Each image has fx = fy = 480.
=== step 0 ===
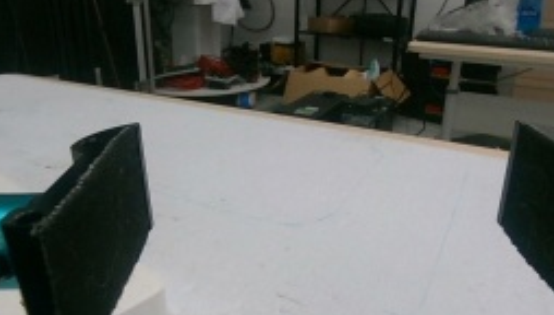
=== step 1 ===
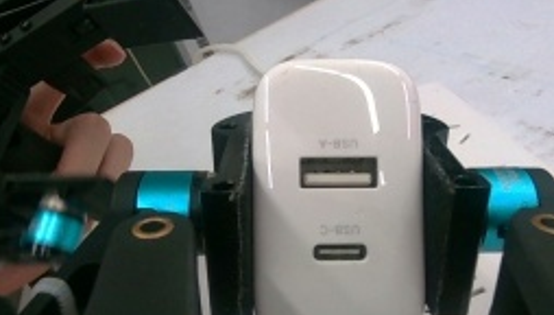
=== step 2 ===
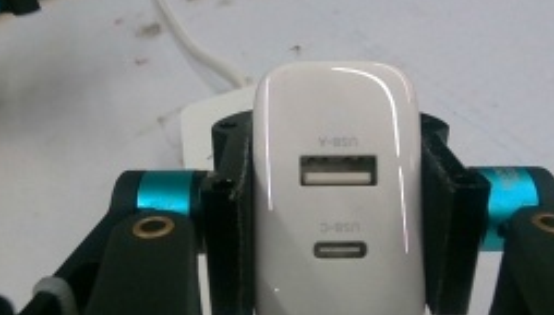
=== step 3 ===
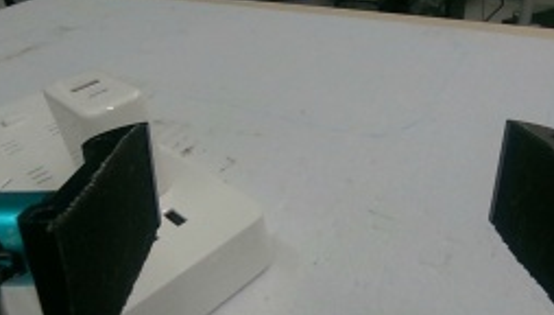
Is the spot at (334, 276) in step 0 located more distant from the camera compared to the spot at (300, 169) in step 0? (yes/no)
No
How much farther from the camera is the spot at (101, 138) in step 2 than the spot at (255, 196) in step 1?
0.248 m
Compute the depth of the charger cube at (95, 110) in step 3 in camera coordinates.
0.184 m
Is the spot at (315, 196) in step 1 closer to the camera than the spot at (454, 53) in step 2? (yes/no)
Yes
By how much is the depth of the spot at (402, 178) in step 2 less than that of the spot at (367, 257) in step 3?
0.115 m
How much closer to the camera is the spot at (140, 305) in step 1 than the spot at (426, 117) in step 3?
0.248 m
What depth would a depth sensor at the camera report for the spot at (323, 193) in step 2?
0.096 m
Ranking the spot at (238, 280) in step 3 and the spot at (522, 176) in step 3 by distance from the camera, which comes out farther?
The spot at (238, 280) in step 3
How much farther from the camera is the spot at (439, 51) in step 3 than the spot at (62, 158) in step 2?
0.054 m
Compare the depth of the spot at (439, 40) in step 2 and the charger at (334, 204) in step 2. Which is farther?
The spot at (439, 40) in step 2
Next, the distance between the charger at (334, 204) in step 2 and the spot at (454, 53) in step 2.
0.271 m
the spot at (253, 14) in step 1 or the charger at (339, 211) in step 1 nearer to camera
The charger at (339, 211) in step 1
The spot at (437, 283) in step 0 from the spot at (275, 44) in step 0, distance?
3.290 m
